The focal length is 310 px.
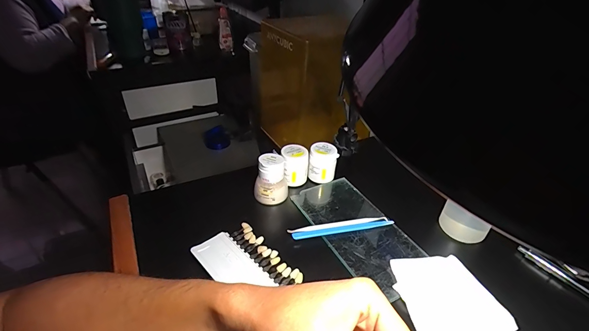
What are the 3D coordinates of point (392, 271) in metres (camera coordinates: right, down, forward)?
(0.114, 0.123, 0.361)

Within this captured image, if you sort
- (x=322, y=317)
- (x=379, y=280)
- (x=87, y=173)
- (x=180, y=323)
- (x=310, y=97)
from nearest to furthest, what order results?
(x=322, y=317) → (x=180, y=323) → (x=379, y=280) → (x=310, y=97) → (x=87, y=173)

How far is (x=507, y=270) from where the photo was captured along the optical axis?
0.401 metres

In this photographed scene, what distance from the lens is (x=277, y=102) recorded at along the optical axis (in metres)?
1.090

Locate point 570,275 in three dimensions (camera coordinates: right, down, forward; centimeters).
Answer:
(33.0, 13.1, 37.2)

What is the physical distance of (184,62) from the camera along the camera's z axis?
96.6 cm

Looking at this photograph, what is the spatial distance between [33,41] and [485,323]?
1.377 m

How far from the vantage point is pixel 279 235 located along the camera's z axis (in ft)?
1.543

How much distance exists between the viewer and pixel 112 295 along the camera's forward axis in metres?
0.249

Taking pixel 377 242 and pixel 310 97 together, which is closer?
pixel 377 242

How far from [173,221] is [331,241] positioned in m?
0.254

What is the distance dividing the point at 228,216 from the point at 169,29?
27.74 inches

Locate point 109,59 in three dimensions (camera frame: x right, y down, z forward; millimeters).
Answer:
(-530, -305, 892)

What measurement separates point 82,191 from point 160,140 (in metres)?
0.669

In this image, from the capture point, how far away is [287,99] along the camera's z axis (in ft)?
3.637

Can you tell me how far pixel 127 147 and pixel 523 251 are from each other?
4.017 feet

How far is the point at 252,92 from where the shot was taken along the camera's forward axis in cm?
99.6

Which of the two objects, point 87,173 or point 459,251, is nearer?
point 459,251

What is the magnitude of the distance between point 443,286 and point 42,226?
5.961ft

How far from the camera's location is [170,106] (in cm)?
104.9

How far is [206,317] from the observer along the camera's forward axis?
224 millimetres

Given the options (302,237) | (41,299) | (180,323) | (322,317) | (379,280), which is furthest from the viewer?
(302,237)

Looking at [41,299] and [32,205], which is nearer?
[41,299]
